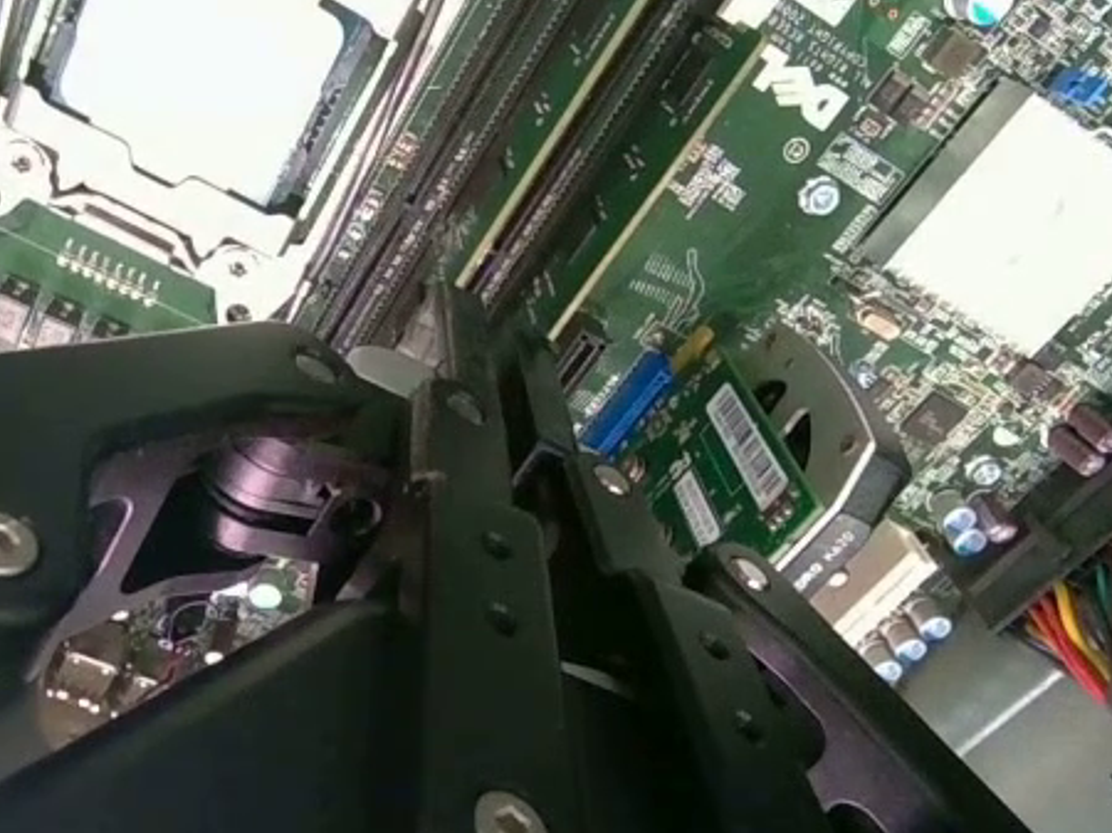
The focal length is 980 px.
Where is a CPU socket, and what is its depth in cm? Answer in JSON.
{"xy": [226, 11], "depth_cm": 17.5}
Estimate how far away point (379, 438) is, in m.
0.121
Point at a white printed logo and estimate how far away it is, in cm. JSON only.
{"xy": [791, 85], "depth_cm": 19.0}
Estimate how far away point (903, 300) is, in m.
0.214
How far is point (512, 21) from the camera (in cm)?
18.1
